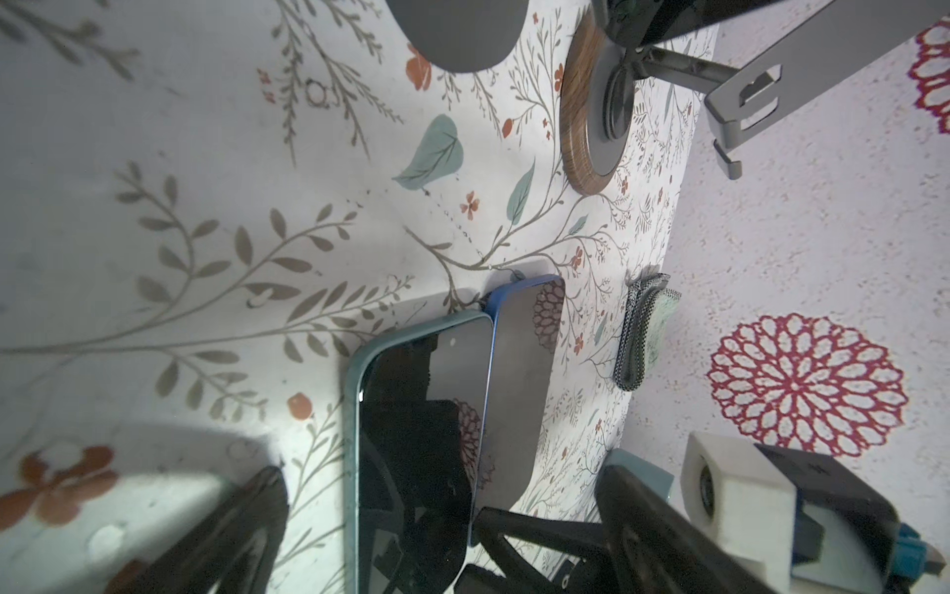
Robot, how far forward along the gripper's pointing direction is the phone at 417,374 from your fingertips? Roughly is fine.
For the fingertips to be even with the phone at 417,374, the arm must advance 3cm.
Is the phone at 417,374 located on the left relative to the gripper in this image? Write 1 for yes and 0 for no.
1
